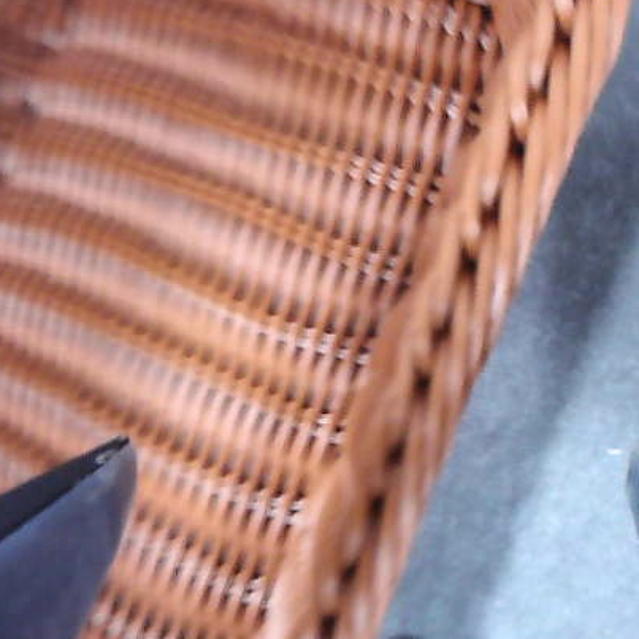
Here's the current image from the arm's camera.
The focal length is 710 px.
> For the hand to aim right at the wicker basket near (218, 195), up or down according to its camera?
Up.
> how far sideways is the wicker basket from the tool tip
I need it in cm.
About 4.9 centimeters to the left, I think.
> How far does the hand need to go straight ahead to be even with the wicker basket? I need it in cm.
About 8.1 centimeters, forward only.
